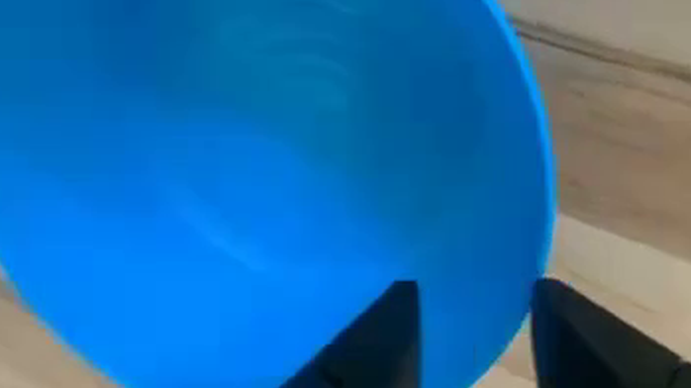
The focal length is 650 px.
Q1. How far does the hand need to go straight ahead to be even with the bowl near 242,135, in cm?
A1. About 5.7 cm, forward only.

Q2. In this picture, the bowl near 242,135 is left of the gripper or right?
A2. Confirmed: left.

